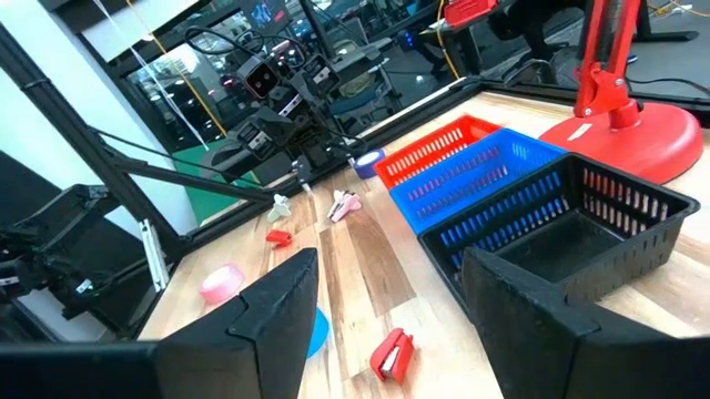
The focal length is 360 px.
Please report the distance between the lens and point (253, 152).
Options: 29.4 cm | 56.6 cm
56.6 cm
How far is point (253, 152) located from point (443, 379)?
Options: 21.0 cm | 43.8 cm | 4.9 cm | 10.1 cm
43.8 cm
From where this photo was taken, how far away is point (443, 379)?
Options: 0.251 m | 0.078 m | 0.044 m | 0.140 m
0.251 m
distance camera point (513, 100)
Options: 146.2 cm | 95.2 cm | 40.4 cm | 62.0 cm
62.0 cm
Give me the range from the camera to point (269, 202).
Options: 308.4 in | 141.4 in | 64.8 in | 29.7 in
29.7 in
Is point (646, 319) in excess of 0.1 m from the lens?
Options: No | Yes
Yes
